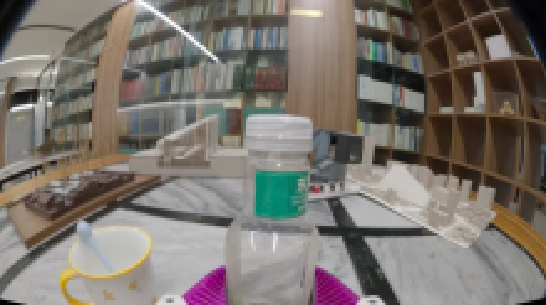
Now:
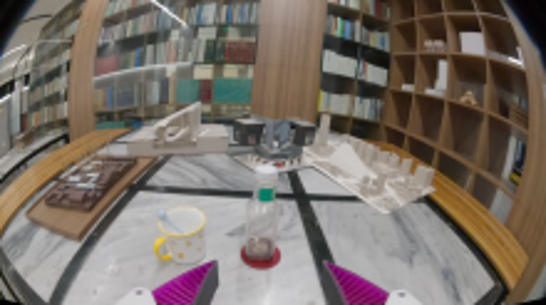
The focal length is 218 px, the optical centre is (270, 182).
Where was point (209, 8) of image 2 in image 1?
[236, 33]
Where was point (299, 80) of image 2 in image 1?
[334, 109]
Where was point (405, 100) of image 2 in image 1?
[445, 125]
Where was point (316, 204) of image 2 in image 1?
[373, 242]
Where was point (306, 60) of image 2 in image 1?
[341, 87]
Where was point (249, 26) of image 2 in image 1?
[279, 51]
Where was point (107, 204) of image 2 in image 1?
[75, 216]
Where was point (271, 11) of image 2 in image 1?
[300, 34]
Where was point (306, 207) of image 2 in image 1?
[359, 246]
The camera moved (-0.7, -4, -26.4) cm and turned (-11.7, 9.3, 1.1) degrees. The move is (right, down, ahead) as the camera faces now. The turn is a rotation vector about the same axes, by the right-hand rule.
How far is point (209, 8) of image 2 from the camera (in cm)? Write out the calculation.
Same point in image 1: (236, 33)
Lens distortion: too large to triangulate
Depth by eye ≈ 180.0 cm
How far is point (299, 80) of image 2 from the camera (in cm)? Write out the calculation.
Same point in image 1: (334, 109)
Lens distortion: too large to triangulate
Depth by eye ≈ 225.5 cm
